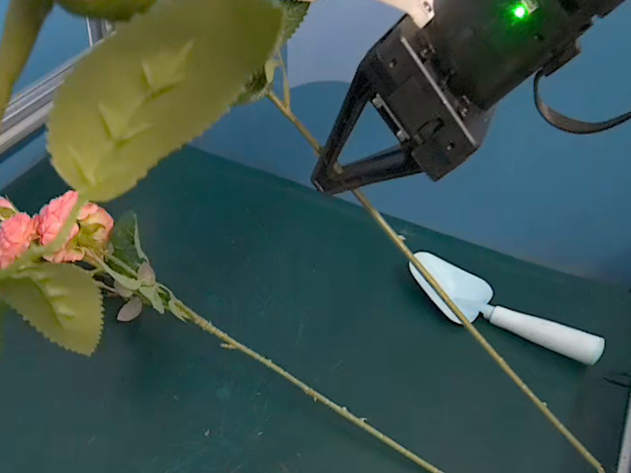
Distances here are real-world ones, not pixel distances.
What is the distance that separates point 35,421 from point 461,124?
384mm

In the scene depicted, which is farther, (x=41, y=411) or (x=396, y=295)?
(x=396, y=295)

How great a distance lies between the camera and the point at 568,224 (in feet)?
2.341

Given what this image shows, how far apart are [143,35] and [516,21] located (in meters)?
0.234

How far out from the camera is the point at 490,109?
1.101 ft

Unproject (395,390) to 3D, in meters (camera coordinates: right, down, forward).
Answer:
(0.071, 0.135, 0.544)

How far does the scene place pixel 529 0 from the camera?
0.306m

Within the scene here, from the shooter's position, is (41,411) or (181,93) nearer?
(181,93)

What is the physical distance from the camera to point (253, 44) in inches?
4.45

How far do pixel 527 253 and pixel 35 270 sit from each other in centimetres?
67.5

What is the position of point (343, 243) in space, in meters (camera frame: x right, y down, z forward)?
(0.027, 0.014, 0.692)

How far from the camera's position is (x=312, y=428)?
0.499 metres

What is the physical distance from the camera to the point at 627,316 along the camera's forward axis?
661mm

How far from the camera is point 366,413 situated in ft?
1.702

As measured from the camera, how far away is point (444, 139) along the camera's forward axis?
0.330 m

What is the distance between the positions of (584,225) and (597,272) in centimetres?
5.9

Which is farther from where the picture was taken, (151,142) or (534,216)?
(534,216)
